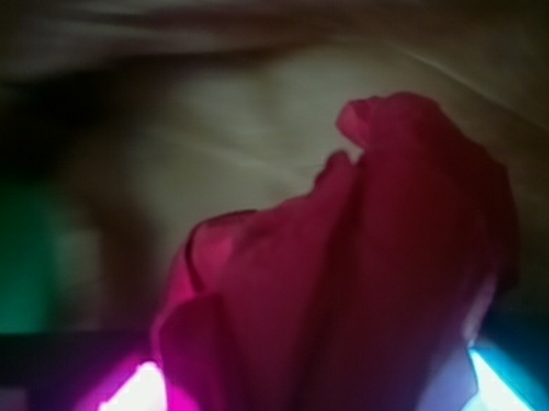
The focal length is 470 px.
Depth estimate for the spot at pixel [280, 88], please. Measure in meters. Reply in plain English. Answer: From the viewpoint of this photo, the spot at pixel [280, 88] is 0.106 meters away.
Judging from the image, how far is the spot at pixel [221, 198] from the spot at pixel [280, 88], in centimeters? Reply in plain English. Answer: The distance from the spot at pixel [221, 198] to the spot at pixel [280, 88] is 2.9 centimeters.
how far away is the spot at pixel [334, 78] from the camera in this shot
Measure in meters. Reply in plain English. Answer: The distance between the lens and the spot at pixel [334, 78] is 0.106 meters.
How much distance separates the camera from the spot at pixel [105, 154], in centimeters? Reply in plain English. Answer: The camera is separated from the spot at pixel [105, 154] by 11.2 centimeters.
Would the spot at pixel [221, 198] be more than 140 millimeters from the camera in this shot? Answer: no
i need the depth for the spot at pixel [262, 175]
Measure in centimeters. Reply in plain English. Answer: From where the picture was taken, the spot at pixel [262, 175] is about 10.9 centimeters away.
